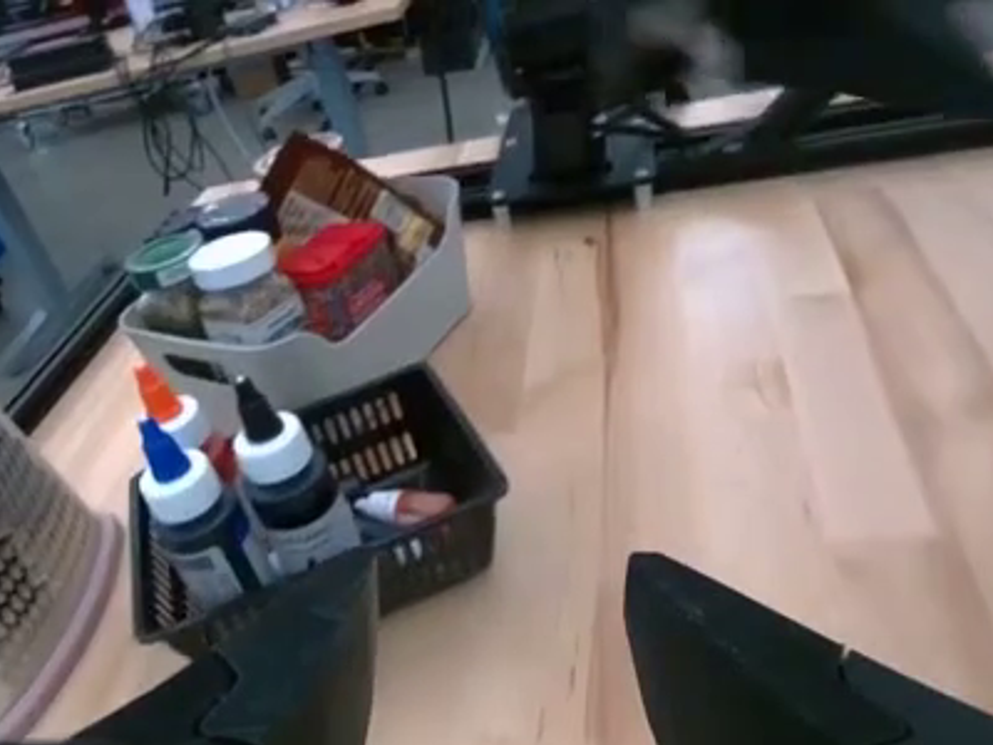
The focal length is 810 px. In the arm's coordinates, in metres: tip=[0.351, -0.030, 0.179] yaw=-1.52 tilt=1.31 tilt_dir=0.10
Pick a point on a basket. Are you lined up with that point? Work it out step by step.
Basket: pixel (455, 540)
Spot straight below the gripper: below the image
Gap right in the image ≈ -0.029 m
Gap up in the image ≈ 0.173 m
Image right, in the arm's axes = (cos(yaw), sin(yaw)) = (cos(-1.52), sin(-1.52)) = (0.051, -0.999)
Image up, in the arm's axes = (-sin(yaw), cos(yaw)) = (0.999, 0.051)
Move = gap right * image right + gap up * image up = -0.029 * (0.051, -0.999) + 0.173 * (0.999, 0.051) = (0.171, 0.038) m
New position = tip + move = (0.351, -0.030) + (0.171, 0.038) = (0.522, 0.008) m
Length of the move = sqrt(0.171^2 + 0.038^2) = 0.175 m
Lined up (within 0.02 m)? 0.175 >= 0.02, so no
